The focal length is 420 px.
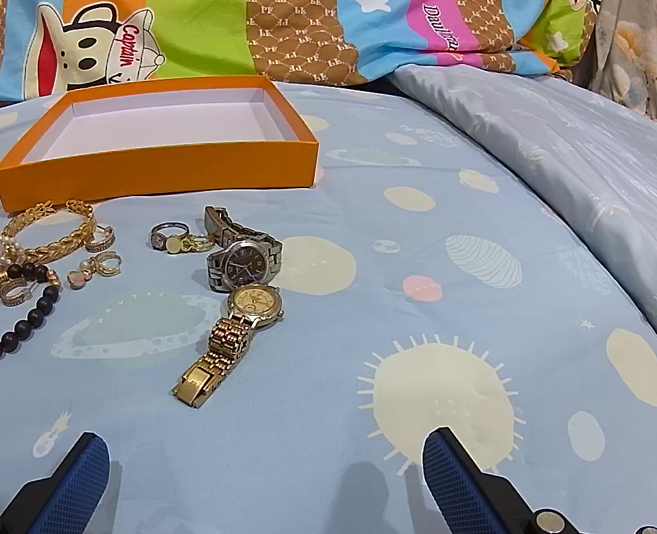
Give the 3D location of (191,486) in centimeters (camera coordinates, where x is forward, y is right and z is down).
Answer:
(11.2, -4.2, 6.8)

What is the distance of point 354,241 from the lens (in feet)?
0.74

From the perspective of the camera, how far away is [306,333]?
0.17 m

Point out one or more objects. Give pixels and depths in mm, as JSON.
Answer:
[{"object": "gold watch", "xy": [235, 337], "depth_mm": 150}]

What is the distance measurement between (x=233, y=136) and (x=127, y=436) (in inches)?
10.61

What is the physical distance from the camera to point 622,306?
0.23 meters

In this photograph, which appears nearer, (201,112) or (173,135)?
(173,135)

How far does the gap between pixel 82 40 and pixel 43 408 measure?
0.56m

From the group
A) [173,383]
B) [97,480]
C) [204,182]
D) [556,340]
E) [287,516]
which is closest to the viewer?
[97,480]

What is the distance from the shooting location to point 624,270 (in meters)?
0.24

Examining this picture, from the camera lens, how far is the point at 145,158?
22.5cm

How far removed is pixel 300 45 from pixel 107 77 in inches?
10.73

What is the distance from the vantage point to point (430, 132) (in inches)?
16.35

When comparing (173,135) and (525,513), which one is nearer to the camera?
(525,513)

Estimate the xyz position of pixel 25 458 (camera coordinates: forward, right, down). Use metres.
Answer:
(0.102, -0.101, 0.062)

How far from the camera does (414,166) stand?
0.33 m

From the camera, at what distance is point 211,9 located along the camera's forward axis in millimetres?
514

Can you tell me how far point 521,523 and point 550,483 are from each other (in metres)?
0.08
